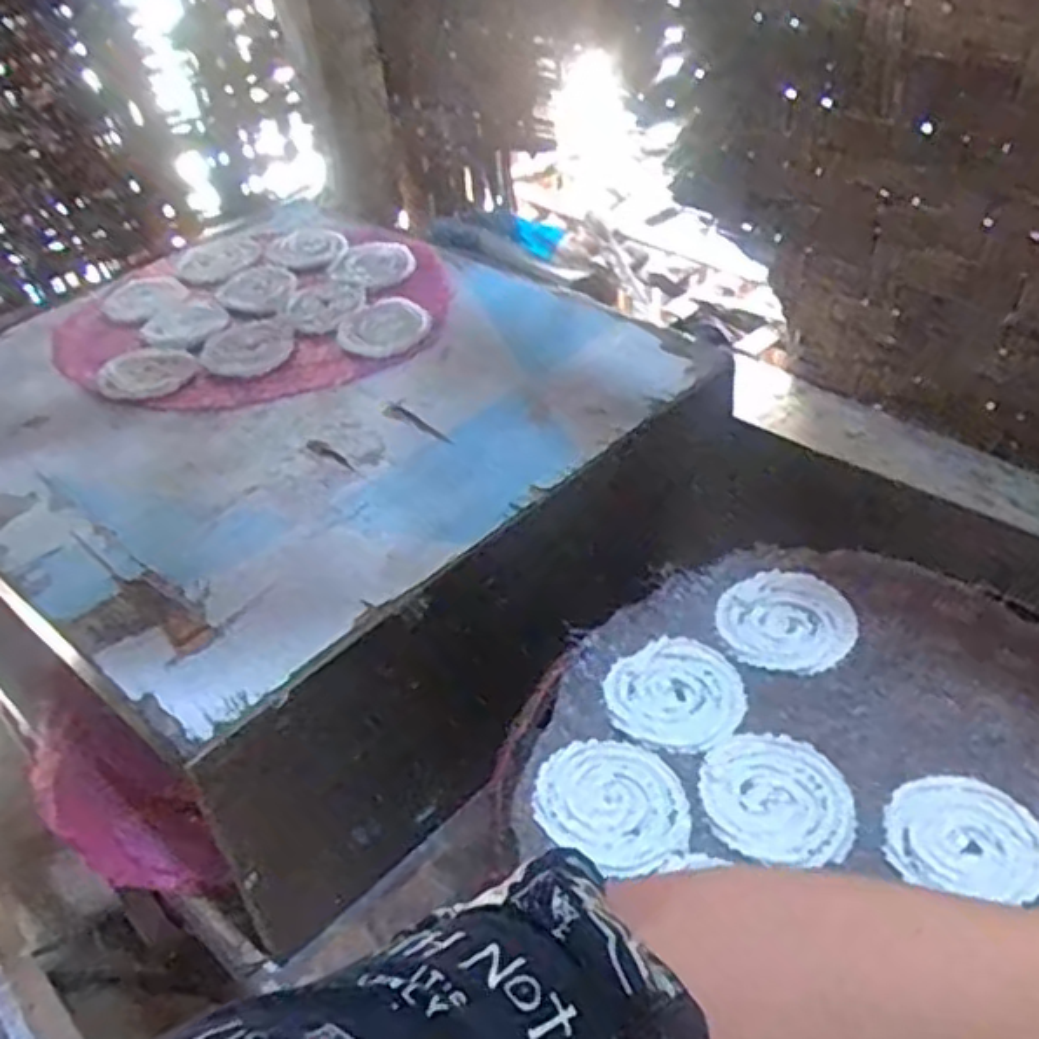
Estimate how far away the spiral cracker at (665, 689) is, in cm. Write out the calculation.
Edge pixels: (603, 695), (746, 695)
True size ~ 8.5 cm
Apparent size = 746 - 603 = 143 px
Focal length ~ 1000 px
Depth = focal length * true size / apparent size = 1000 * 8.5 / 143 = 59.4 cm
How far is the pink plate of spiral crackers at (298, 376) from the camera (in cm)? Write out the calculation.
Edge pixels: (70, 381), (446, 269)
True size ~ 37.3 cm
Apparent size = sqrt((446 - 70)**2 + (381 - 269)**2) = 392 px
Depth = focal length * true size / apparent size = 1000 * 37.3 / 392 = 95.2 cm
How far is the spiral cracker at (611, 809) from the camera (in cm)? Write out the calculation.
Edge pixels: (531, 806), (689, 806)
True size ~ 8.5 cm
Apparent size = 689 - 531 = 158 px
Depth = focal length * true size / apparent size = 1000 * 8.5 / 158 = 53.8 cm
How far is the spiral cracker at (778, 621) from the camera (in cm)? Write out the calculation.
Edge pixels: (714, 621), (859, 621)
True size ~ 9.1 cm
Apparent size = 859 - 714 = 145 px
Depth = focal length * true size / apparent size = 1000 * 9.1 / 145 = 62.8 cm
